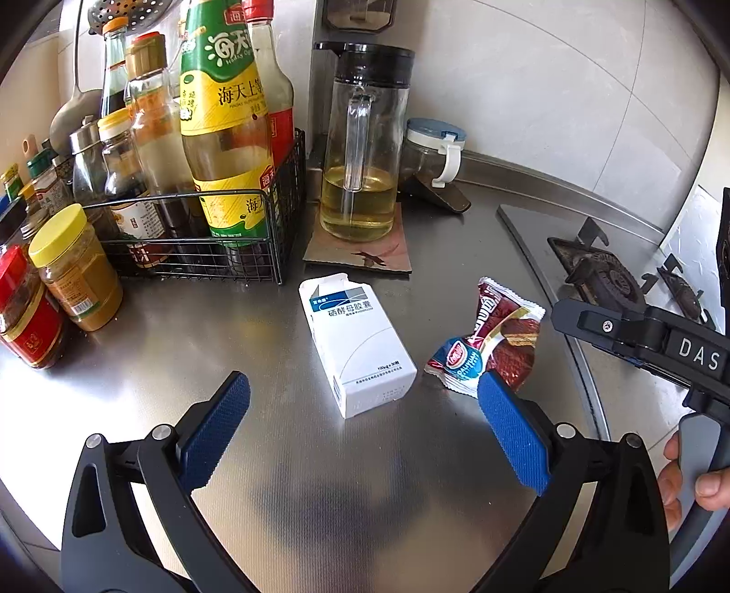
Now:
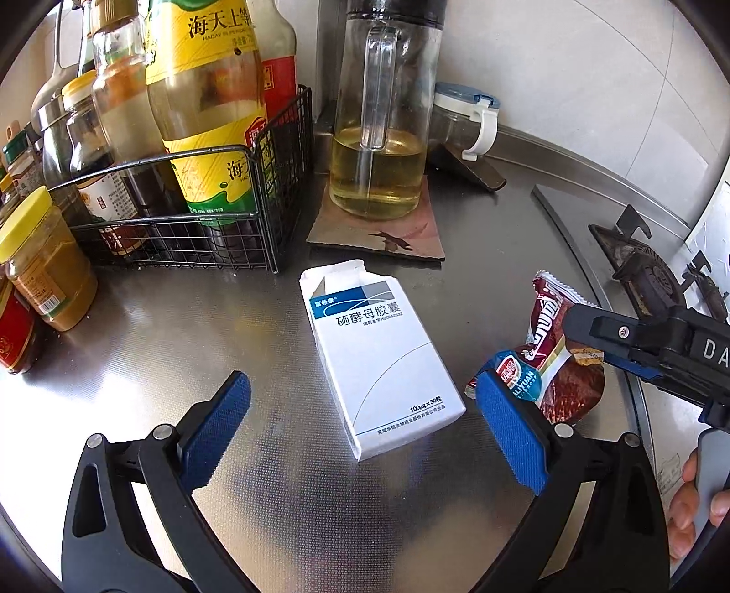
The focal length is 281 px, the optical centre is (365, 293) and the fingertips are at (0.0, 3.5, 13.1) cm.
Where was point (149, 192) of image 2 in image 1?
[177, 217]
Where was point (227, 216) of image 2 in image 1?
[244, 240]
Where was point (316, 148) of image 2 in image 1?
[308, 180]
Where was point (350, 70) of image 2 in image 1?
[336, 120]
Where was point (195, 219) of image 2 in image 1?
[217, 241]
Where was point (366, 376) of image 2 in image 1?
[348, 348]
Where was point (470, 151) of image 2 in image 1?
[438, 180]
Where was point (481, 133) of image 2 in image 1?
[446, 165]
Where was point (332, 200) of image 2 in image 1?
[322, 226]
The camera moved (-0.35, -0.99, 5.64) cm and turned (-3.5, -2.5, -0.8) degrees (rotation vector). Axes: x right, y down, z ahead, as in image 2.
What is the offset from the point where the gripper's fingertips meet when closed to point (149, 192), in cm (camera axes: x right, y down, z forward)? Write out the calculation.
In image 1: (177, 217)
Lens distortion: too large to triangulate
Estimated depth ~ 14.0 cm
Right of the camera ~ -14.7 cm
Down from the camera ~ -6.9 cm
Offset = (right, down, depth) - fingertips = (-14.7, -6.9, 14.0) - (0.0, 3.5, 13.1) = (-14.7, -10.4, 0.9) cm
Would the fingertips close on that exact spot? no
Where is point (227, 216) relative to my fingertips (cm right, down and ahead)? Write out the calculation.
In image 1: (244, 240)
Lens distortion: too large to triangulate
Estimated depth ~ 14.7 cm
Right of the camera ~ -8.1 cm
Down from the camera ~ -4.5 cm
Offset = (right, down, depth) - fingertips = (-8.1, -4.5, 14.7) - (0.0, 3.5, 13.1) = (-8.1, -8.0, 1.6) cm
Would the fingertips close on that exact spot? no
